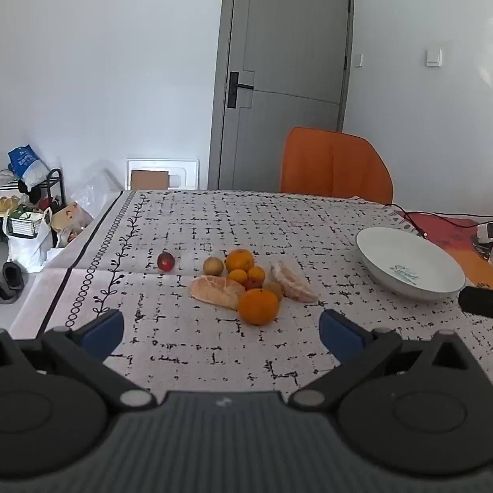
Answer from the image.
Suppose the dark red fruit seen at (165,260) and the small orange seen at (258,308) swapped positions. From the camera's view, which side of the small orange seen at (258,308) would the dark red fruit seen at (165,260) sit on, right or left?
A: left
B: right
B
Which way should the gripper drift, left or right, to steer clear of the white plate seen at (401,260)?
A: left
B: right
A
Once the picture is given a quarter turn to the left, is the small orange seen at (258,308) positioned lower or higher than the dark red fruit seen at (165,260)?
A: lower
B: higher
B
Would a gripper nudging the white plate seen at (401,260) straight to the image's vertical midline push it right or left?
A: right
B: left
B
